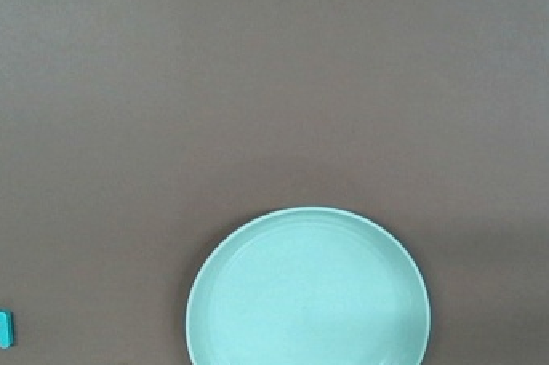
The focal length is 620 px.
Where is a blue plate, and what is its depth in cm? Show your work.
Location: (308, 312)
Edges: (186, 321), (429, 321)
Size in pixels = 429 - 186 = 243 px
Physical size: about 19.8 cm
Distance from the camera = focal length * physical size / size in pixels = 620 * 19.8 / 243 = 50.5 cm
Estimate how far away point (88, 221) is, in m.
0.50
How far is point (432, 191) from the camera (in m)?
0.51
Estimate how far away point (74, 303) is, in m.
0.51
